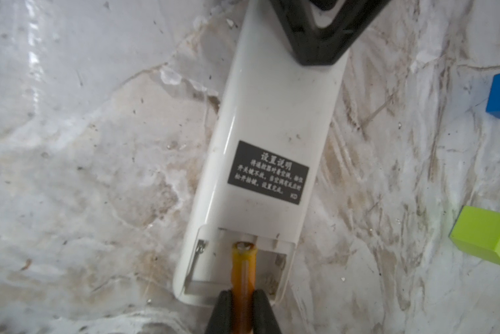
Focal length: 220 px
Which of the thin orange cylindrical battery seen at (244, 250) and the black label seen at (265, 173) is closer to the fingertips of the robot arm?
The thin orange cylindrical battery.
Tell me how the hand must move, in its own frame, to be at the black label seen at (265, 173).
0.4 inches right, 1.8 inches up, 0.9 inches forward.
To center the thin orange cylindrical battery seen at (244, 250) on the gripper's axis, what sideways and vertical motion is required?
0.1 inches right, 0.9 inches up.
